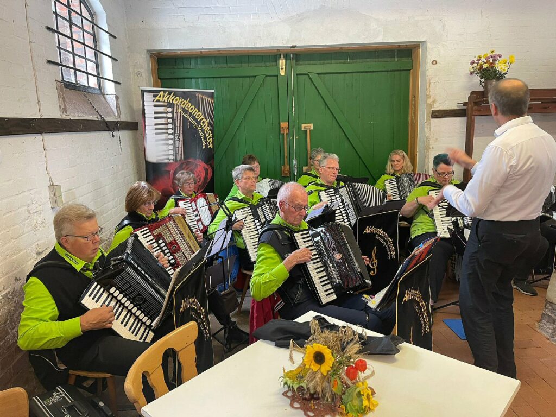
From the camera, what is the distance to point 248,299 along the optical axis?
4.06 m

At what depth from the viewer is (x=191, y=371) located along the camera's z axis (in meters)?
1.65

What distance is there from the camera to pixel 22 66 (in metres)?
2.51

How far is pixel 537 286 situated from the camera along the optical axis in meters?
4.09

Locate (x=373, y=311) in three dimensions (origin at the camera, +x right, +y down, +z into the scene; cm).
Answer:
(57, 61, 241)

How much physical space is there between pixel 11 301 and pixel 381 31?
14.7 ft

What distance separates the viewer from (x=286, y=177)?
5328mm

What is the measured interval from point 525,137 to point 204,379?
1952 mm

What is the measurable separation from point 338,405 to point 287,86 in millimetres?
4391

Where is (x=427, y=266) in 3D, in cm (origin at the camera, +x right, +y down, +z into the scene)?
(86, 34, 234)

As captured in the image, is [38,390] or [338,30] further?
[338,30]

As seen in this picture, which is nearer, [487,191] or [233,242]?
[487,191]

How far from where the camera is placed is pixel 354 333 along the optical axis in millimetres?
1593

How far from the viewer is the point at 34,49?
2666 millimetres

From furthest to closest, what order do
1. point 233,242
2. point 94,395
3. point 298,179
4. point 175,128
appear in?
point 298,179 → point 175,128 → point 233,242 → point 94,395

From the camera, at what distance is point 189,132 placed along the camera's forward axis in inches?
175

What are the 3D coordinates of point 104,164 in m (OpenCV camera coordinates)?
(-1.58, -0.40, 3.70)

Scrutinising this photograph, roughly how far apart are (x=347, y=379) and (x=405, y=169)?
388 centimetres

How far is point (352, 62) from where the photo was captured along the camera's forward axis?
5.08 metres

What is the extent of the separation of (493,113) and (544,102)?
9.12 ft

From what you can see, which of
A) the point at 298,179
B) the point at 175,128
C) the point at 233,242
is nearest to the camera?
the point at 233,242

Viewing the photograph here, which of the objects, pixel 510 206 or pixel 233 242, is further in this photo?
pixel 233 242

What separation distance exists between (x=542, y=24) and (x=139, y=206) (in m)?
4.99
